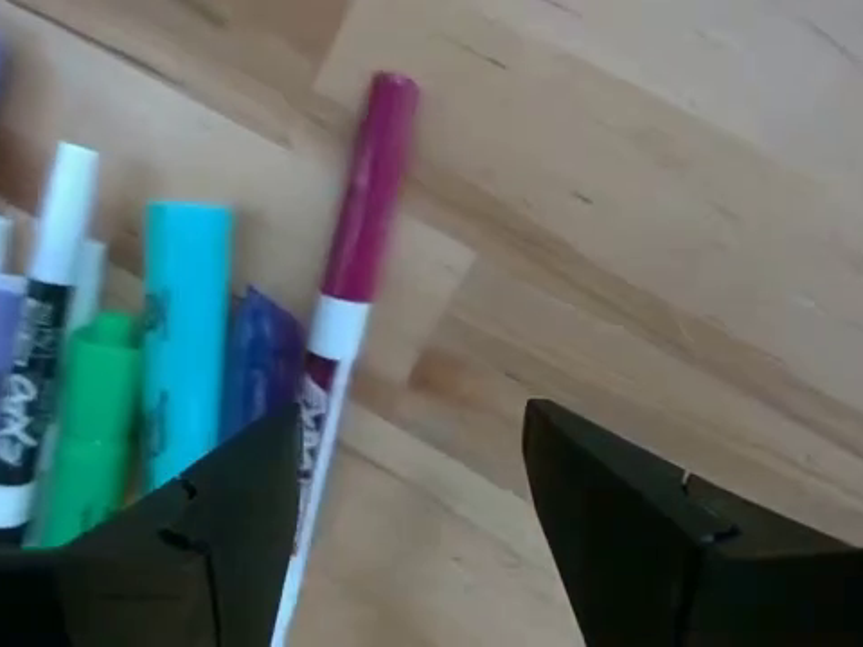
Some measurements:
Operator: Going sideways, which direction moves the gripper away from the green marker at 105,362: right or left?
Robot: right
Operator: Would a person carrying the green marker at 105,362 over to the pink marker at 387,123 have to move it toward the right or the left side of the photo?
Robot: right
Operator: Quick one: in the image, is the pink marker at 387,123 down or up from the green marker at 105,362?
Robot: up
